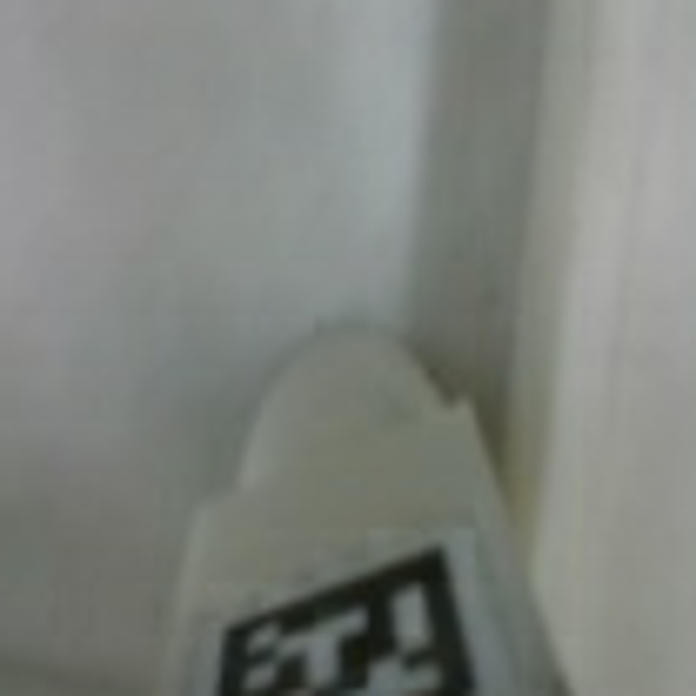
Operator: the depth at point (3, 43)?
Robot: about 14.0 cm
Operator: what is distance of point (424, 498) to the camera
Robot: about 9.9 cm
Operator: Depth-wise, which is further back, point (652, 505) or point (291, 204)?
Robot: point (291, 204)
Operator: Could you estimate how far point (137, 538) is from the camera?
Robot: about 14.8 cm
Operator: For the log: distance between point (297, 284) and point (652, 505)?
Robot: about 5.0 cm
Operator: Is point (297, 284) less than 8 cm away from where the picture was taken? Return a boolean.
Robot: false
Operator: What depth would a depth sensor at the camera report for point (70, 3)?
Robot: about 13.9 cm
